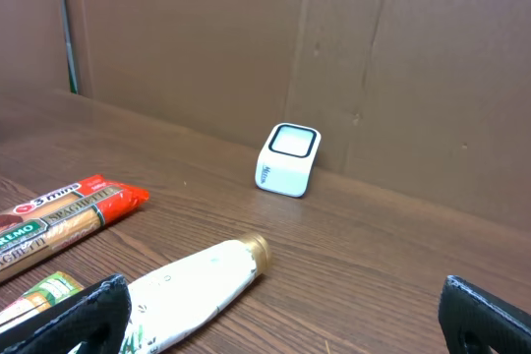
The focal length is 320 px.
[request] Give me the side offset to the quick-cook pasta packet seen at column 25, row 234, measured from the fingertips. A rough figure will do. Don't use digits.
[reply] left ten inches
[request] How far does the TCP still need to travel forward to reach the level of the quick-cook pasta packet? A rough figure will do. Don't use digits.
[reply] eight inches
